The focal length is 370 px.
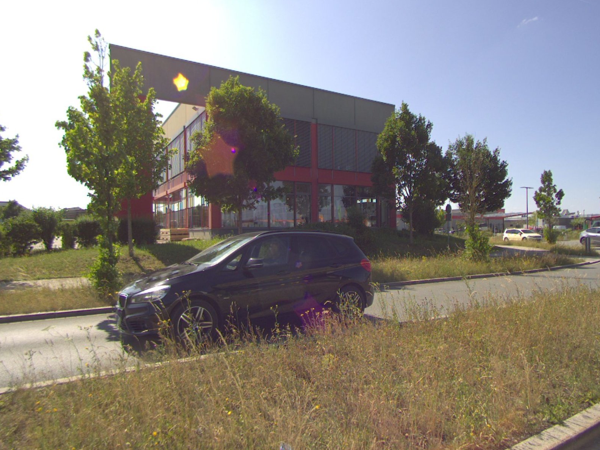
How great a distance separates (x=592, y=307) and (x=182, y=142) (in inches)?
1145

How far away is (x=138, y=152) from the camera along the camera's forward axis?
1443 cm

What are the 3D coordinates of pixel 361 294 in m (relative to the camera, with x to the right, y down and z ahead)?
(1.03, 1.13, 6.39)

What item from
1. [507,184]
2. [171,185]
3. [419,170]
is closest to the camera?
[419,170]

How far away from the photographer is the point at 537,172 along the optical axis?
32546 millimetres

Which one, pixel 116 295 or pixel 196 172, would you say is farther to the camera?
pixel 196 172

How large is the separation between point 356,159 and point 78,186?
83.8ft

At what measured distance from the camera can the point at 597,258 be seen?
20.8 meters

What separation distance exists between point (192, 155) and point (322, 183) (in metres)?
19.1

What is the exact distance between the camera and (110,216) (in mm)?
8806

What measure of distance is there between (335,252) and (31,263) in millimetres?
12396

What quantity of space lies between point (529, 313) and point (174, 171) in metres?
30.9

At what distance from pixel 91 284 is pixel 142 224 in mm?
12056

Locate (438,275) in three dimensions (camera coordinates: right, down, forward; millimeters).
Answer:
(4875, 1713, 13541)

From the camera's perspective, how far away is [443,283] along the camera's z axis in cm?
1174

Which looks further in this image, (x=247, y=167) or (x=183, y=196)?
(x=183, y=196)

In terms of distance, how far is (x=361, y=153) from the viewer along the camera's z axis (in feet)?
105

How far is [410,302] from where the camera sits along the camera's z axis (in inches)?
327

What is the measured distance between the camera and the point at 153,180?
14.8 meters

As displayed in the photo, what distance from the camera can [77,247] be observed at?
55.2 feet

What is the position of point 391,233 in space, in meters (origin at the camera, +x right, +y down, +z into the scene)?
(6.92, 0.65, 28.99)

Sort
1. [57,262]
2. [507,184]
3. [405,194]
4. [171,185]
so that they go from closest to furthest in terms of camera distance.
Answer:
[57,262]
[405,194]
[507,184]
[171,185]
